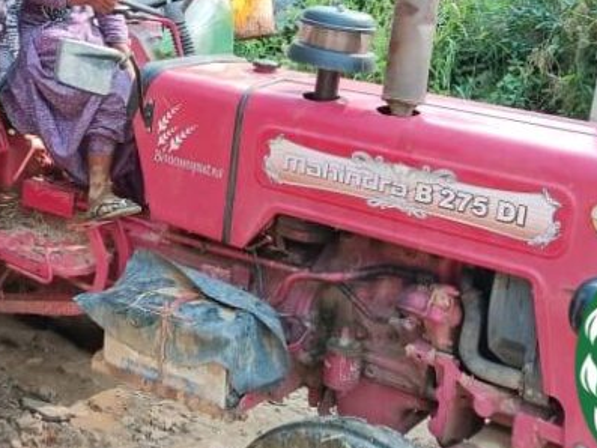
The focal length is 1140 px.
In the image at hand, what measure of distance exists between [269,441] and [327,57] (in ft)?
2.99

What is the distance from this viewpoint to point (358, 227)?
2.84m

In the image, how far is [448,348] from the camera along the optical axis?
2.83 metres

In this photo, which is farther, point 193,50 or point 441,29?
point 441,29

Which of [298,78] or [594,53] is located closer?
[298,78]

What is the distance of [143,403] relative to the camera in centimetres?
403

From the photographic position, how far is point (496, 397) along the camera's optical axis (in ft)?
9.00

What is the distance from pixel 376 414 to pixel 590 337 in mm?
732

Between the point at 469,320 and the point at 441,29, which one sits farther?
the point at 441,29

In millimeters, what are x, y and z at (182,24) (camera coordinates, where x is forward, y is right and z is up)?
(3784, -387, 670)

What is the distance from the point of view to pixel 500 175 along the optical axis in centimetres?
265

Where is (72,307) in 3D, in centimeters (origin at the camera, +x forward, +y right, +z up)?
(341, -68, -25)

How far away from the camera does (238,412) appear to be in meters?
2.85

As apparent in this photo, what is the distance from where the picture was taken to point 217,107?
3030 millimetres

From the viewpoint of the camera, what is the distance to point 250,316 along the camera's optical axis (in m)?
2.85

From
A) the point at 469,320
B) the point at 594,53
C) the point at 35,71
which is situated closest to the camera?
the point at 469,320

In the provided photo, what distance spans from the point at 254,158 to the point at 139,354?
1.93 ft

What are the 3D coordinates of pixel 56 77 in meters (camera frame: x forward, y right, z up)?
(3.29, -0.71, 0.43)

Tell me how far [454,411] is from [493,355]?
0.53 feet

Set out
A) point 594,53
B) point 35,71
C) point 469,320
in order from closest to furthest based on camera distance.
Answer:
1. point 469,320
2. point 35,71
3. point 594,53

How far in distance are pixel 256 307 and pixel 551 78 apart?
10.4ft

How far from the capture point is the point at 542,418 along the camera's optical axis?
2.71 m

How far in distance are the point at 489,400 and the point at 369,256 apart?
48 centimetres
